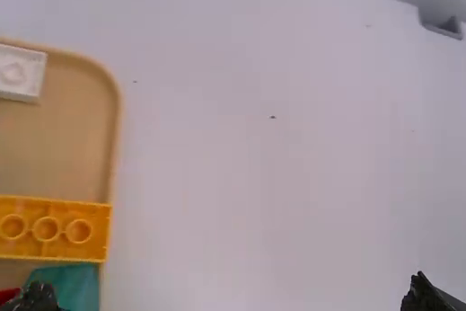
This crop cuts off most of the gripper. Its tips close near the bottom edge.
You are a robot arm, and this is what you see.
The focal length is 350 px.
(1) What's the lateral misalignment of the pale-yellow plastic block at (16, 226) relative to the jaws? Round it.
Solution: left 11 centimeters
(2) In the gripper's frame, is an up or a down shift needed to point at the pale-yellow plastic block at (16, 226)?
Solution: down
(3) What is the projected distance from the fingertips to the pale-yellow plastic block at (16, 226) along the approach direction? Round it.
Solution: 8 centimeters
